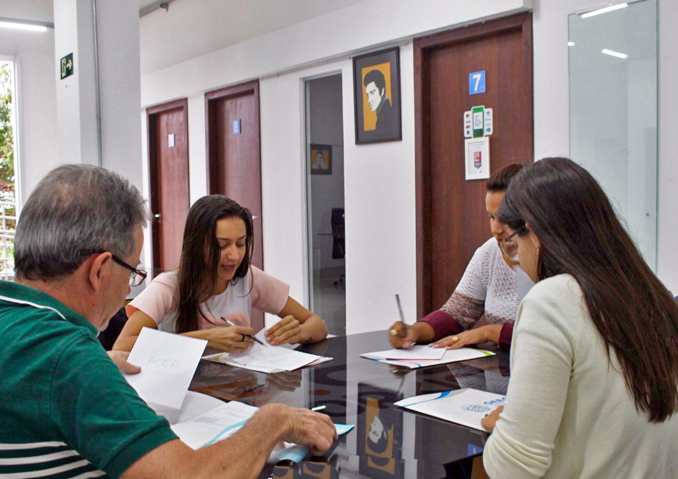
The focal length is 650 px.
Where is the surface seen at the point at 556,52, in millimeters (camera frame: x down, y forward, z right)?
(-955, 3307, 1111)

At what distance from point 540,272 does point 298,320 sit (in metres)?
1.35

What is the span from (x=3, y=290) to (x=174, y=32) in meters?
5.96

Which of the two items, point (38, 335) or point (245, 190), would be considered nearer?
point (38, 335)

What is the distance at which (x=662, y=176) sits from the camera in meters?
2.92

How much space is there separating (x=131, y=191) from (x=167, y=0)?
5943 millimetres

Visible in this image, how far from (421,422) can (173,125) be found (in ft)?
18.6

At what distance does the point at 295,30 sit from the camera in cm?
480

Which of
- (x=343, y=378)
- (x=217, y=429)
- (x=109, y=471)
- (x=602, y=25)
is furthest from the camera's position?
(x=602, y=25)

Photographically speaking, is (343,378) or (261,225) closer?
(343,378)

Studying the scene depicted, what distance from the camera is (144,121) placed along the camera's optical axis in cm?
688

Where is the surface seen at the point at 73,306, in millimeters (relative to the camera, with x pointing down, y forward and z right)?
(107, 1025, -421)

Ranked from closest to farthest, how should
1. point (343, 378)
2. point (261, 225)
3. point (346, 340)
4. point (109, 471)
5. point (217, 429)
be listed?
point (109, 471) < point (217, 429) < point (343, 378) < point (346, 340) < point (261, 225)

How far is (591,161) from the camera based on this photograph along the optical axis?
3158mm

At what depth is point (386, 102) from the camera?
418cm

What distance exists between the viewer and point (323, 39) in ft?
14.9

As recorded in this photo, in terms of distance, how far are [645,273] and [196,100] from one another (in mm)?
5416

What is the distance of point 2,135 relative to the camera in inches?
291

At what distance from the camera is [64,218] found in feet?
3.30

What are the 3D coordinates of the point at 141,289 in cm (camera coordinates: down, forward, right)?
(33, 424, -130)

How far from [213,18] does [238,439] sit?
17.7 ft

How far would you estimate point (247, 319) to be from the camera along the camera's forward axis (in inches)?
96.3
